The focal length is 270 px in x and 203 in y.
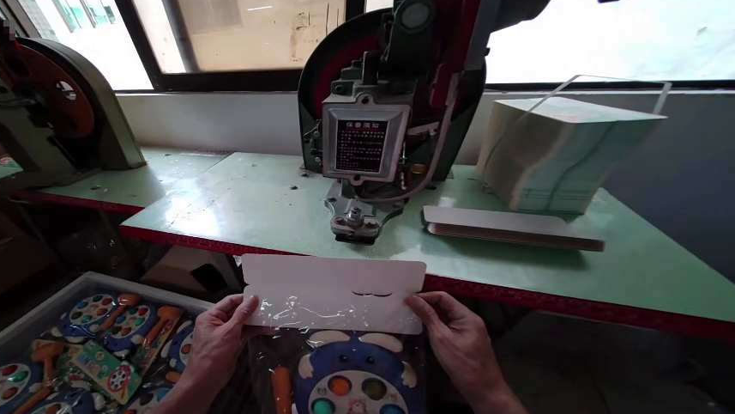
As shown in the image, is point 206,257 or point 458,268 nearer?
point 458,268

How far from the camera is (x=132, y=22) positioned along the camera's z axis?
0.738 meters

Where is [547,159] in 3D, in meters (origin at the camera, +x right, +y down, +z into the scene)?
(0.306, -0.114, 0.566)

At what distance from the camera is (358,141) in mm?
332

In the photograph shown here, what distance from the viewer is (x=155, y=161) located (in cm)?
88.3

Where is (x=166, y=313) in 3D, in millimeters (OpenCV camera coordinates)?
(-578, 414, 688)

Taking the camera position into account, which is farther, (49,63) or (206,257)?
(206,257)

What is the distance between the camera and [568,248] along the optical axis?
0.521 m

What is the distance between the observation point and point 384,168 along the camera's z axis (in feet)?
1.185

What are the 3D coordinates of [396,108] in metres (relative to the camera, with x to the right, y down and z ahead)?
(0.030, -0.146, 0.308)

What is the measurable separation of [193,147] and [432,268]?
1.091m

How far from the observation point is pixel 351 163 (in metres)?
0.357

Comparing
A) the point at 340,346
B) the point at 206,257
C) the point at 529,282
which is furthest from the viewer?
the point at 206,257

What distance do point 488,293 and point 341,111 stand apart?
0.410m

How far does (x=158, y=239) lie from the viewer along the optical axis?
1.574 ft

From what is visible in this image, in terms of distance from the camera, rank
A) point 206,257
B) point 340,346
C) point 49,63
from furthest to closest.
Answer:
point 206,257
point 49,63
point 340,346

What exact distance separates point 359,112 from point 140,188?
2.746 feet

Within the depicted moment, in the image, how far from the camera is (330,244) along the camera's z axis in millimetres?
500

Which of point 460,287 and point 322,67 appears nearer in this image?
point 460,287

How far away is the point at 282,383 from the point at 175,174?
2.766 feet

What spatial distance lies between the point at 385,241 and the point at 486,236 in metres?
0.158

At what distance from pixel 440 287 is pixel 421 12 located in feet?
1.520

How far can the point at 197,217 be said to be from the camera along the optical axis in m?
0.519
